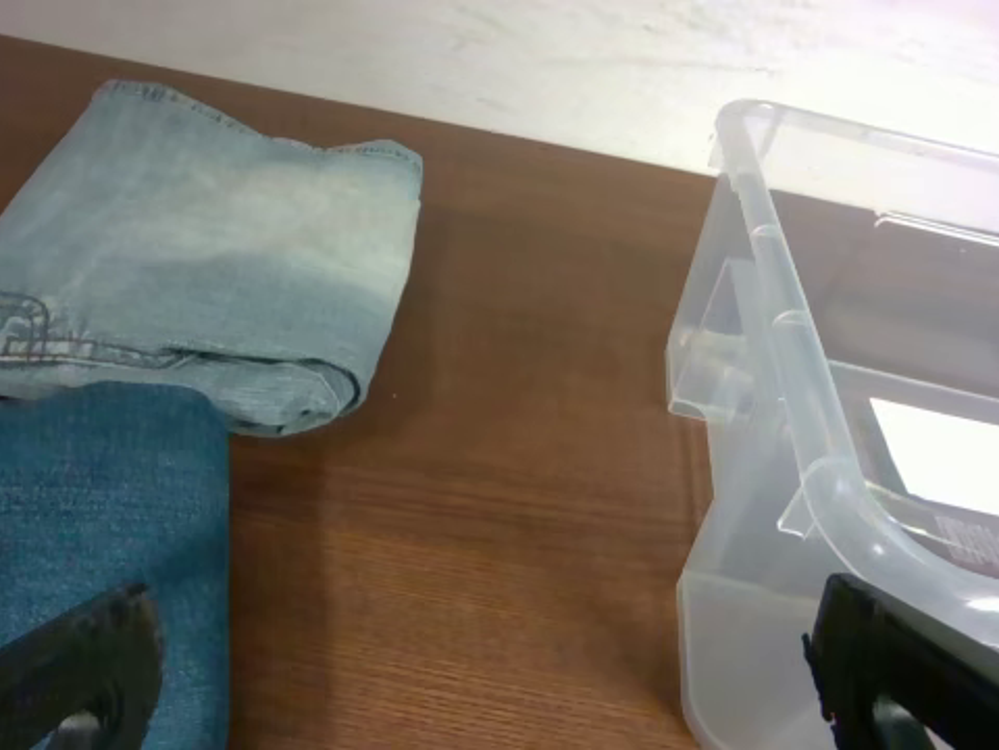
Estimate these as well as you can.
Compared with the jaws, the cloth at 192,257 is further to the left in the image.
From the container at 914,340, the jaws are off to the left as seen in the photo.
